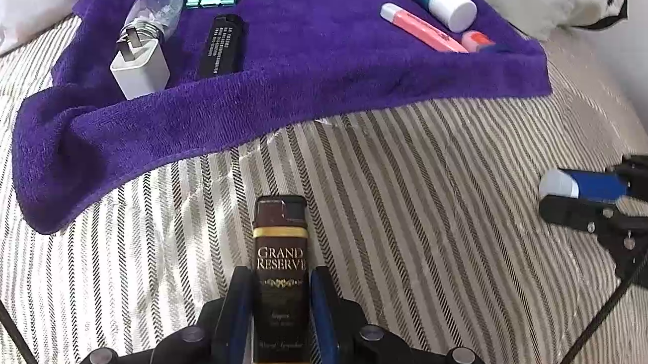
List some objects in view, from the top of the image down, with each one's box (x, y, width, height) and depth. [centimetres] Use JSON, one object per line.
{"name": "pink tube", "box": [380, 3, 88, 50], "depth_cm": 18.1}
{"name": "black USB flash drive", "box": [198, 14, 46, 64], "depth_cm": 16.5}
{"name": "white power adapter", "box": [110, 20, 60, 80], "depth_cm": 14.1}

